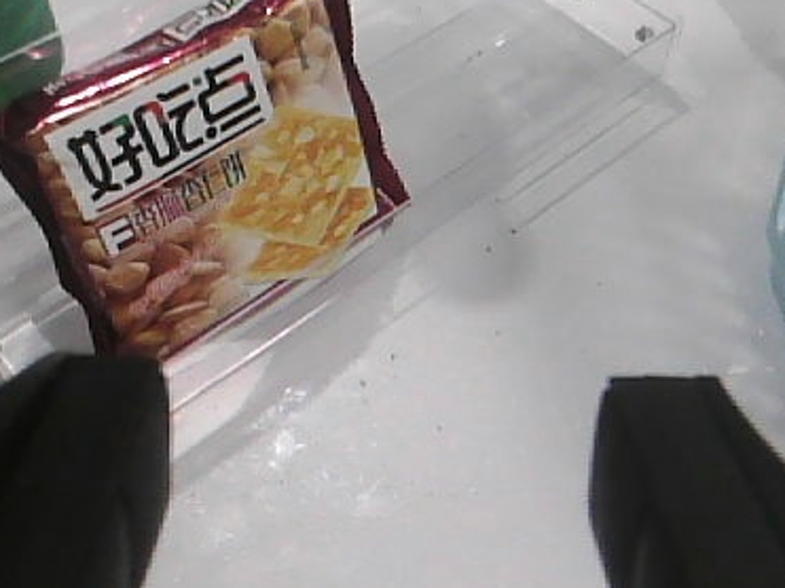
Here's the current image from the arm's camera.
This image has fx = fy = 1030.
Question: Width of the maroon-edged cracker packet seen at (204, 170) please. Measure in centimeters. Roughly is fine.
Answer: Roughly 14 cm.

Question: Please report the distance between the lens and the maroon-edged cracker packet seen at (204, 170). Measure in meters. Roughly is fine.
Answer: Roughly 0.37 m.

